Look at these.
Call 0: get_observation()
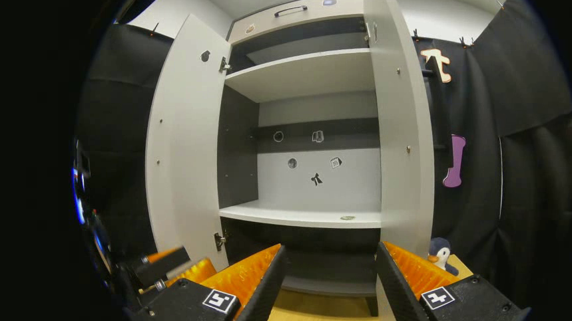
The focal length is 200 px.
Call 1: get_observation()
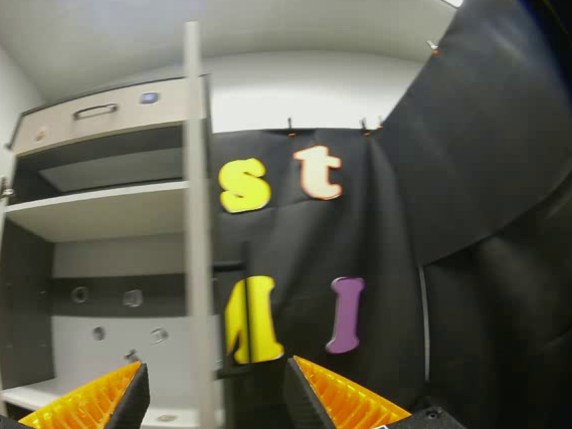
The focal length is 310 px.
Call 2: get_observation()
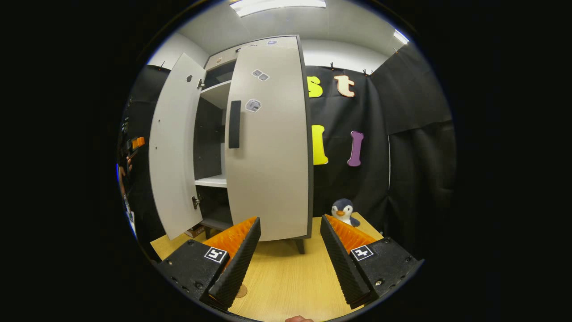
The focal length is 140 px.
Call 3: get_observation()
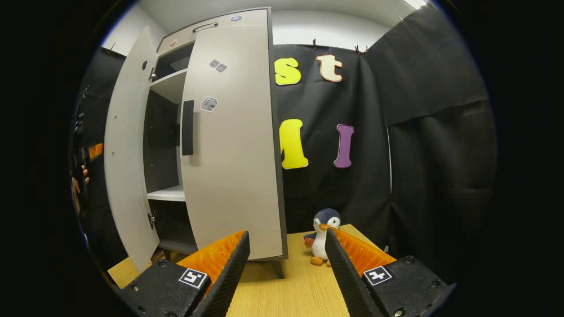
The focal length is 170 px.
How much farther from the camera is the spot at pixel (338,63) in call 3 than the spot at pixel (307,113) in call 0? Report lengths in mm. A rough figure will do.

133 mm

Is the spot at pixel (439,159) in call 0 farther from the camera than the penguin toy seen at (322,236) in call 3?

yep

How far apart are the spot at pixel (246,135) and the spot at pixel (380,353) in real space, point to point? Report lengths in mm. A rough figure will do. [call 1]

968 mm

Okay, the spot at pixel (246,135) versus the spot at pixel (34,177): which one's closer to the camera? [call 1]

the spot at pixel (34,177)

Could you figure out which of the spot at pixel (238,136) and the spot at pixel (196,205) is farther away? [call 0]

the spot at pixel (238,136)

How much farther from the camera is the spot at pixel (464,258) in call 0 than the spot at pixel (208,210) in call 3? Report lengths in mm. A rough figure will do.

243 mm

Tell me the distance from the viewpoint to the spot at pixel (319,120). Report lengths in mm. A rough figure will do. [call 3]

871 mm

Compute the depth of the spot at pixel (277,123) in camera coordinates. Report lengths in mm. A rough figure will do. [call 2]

339 mm

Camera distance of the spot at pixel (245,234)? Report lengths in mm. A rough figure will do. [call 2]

109 mm

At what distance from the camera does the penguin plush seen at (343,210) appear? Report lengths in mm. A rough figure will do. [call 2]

464 mm

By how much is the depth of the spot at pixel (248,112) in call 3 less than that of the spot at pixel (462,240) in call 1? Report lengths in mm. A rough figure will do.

447 mm

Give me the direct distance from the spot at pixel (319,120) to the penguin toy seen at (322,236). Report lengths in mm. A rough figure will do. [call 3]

650 mm

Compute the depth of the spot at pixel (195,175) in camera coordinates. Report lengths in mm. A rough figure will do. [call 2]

534 mm

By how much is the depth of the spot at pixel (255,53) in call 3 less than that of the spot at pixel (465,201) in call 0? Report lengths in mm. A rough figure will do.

255 mm

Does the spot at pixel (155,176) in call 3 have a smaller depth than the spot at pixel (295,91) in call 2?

nope

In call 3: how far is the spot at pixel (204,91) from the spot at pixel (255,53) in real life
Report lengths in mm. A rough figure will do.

182 mm

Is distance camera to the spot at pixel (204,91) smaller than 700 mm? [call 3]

yep

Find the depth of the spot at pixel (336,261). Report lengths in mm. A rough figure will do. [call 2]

80 mm

